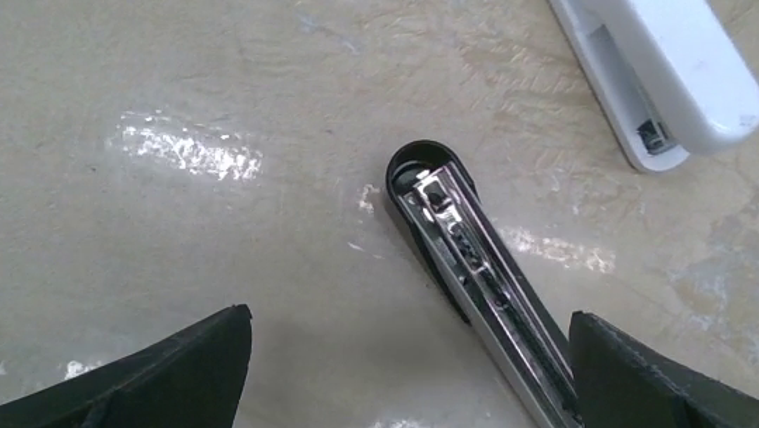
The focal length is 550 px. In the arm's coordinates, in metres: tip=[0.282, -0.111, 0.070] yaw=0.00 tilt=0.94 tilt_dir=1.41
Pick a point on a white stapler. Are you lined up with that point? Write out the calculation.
White stapler: pixel (672, 82)
Where the gripper would land, going straight down: (383, 314)
Error right in the picture ≈ 0.091 m
Error up in the picture ≈ 0.079 m
Picture right, in the arm's axes = (cos(yaw), sin(yaw)) = (cos(0.00), sin(0.00)) = (1.000, 0.000)
Picture up, in the arm's axes = (-sin(yaw), cos(yaw)) = (0.000, 1.000)
Move = error right * picture right + error up * picture up = 0.091 * (1.000, 0.000) + 0.079 * (0.000, 1.000) = (0.091, 0.079) m
New position = tip + move = (0.282, -0.111) + (0.091, 0.079) = (0.373, -0.032) m
Length of the move = sqrt(0.091^2 + 0.079^2) = 0.121 m
Lined up (within 0.02 m)? 0.121 >= 0.02, so no
